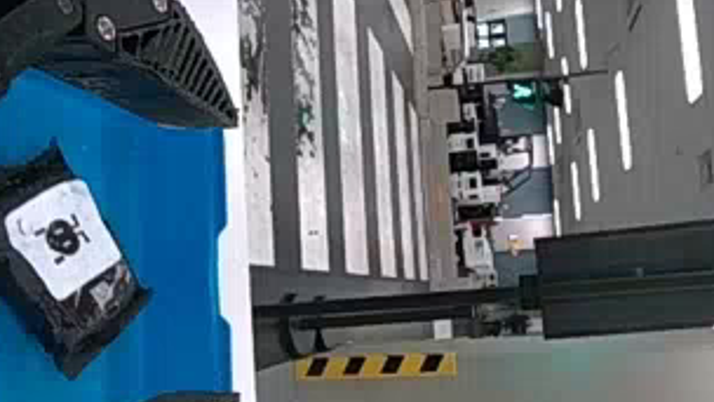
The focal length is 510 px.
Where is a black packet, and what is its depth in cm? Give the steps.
Position in the image: (73, 292)
Endpoints: (0, 170), (107, 345)
Size in the image = √((107 - 0)² + (345 - 170)²) = 205 px
Real size ≈ 13.0 cm
Distance = focal length × real size / size in the image = 510 × 13.0 / 205 = 32.3 cm
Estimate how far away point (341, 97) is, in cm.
359.8
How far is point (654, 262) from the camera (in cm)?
160.0
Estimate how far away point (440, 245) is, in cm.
755.7
